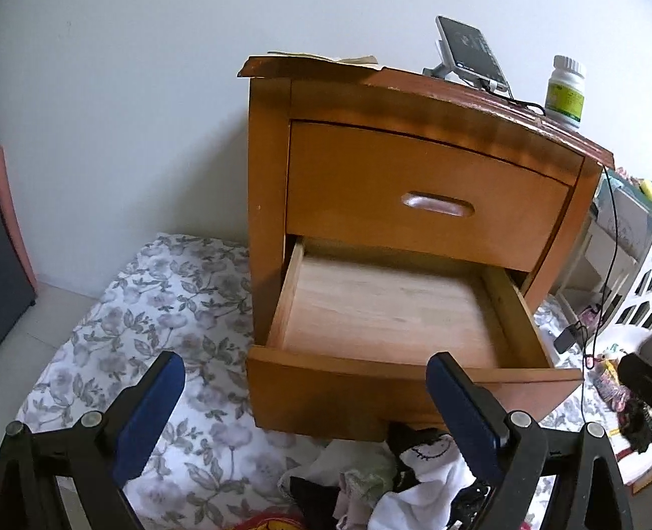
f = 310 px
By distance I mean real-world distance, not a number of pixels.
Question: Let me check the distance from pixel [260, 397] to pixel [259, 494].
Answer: Straight line: 21.4cm.

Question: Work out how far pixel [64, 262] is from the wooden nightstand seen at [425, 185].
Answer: approx 143.9cm

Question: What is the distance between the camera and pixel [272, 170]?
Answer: Depth: 34.2cm.

